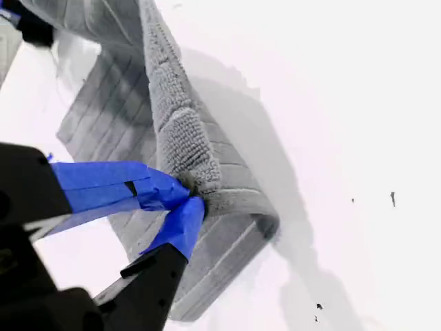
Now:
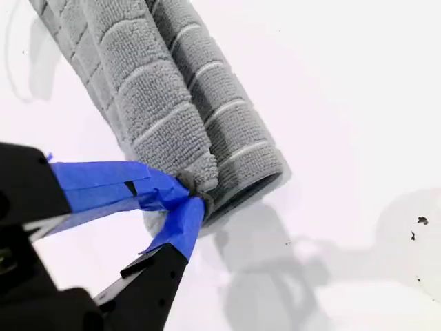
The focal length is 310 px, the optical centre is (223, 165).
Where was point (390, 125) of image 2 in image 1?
[296, 241]
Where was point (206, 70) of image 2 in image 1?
hidden
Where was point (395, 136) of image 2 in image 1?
[300, 248]
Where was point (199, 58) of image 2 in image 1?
hidden
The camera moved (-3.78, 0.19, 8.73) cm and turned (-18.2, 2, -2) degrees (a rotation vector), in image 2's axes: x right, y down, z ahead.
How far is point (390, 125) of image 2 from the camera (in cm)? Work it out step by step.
Same point in image 1: (296, 241)
Lens distortion: small
With the camera's turn undone = (296, 241) rotated by (18.2, -2, 2) degrees = (282, 143)
Parallax in x = 282 - 390 = -108 px
Pixels from centre = 282 - 223 = 59 px
Depth = (focal length · move right - pixels from centre · move ahead) / parallax = (310 · (-3.78) - 59 · 8.73) / (-108) = (-1171.8 - 515.07) / (-108) = -1686.87 / (-108) = 15.6 cm
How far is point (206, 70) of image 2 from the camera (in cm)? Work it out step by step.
Same point in image 1: hidden, so can't triangulate
Estimated depth ≈ 18.6 cm
